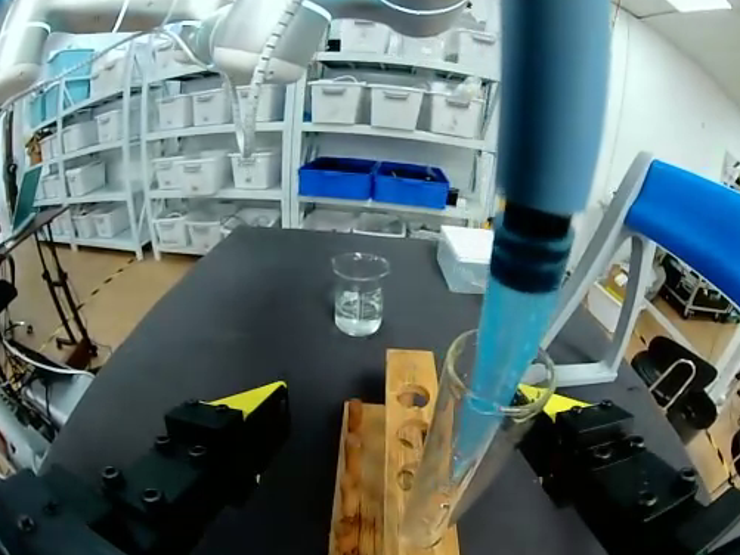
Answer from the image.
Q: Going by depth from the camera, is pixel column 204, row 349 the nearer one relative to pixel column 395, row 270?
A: yes
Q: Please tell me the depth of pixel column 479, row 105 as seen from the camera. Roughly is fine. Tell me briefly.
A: In this image, the depth of pixel column 479, row 105 is roughly 138 cm.
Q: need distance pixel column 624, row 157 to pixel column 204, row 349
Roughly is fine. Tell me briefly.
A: Pixel column 624, row 157 and pixel column 204, row 349 sit about 304 cm from each other.
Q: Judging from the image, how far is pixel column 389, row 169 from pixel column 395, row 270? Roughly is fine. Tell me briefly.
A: The distance from pixel column 389, row 169 to pixel column 395, row 270 is 170 cm.
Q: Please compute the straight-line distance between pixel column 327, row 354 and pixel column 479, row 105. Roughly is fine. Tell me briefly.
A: The estimated distance from pixel column 479, row 105 to pixel column 327, row 354 is 155 cm.
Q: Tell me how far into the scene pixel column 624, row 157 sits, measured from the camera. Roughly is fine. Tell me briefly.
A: In camera coordinates, pixel column 624, row 157 has a depth of 187 cm.
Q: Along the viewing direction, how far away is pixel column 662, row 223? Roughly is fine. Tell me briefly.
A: The estimated depth of pixel column 662, row 223 from the camera is 16 cm.
